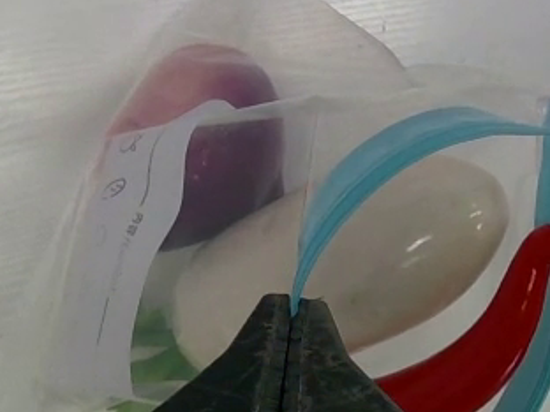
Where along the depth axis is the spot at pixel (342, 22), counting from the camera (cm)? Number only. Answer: 30.7
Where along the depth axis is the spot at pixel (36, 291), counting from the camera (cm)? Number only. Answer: 28.8
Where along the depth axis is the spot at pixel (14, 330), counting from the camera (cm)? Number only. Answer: 28.7
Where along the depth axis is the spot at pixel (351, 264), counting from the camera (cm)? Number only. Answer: 20.1
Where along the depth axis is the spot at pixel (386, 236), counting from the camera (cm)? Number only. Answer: 19.9
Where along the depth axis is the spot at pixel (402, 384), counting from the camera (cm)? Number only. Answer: 18.9
